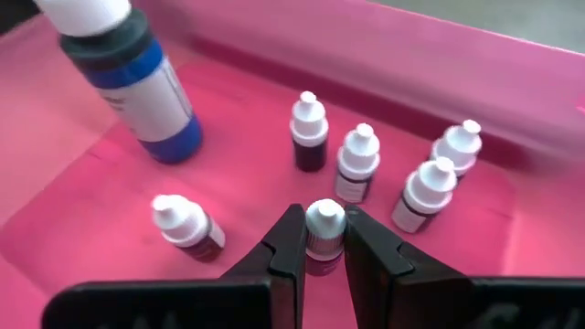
Which one is farther, camera-wise: the small white-capped bottle at x=325, y=228 or the pink tub at x=512, y=100? Format: JSON Answer: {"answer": "pink tub"}
What distance is the larger blue bottle at x=137, y=68 from the camera at? Report lengths in centimeters. Format: JSON Answer: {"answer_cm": 12.2}
whether the spot at pixel x=541, y=140 is farther from the viewer than the spot at pixel x=389, y=270
Format: JSON Answer: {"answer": true}
Find which of the spot at pixel x=327, y=61 and the spot at pixel x=527, y=50 lies farther from the camera. Format: JSON Answer: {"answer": "spot at pixel x=327, y=61"}
Depth reading at the spot at pixel x=155, y=32? Report lengths in centimeters. Format: JSON Answer: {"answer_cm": 20.9}
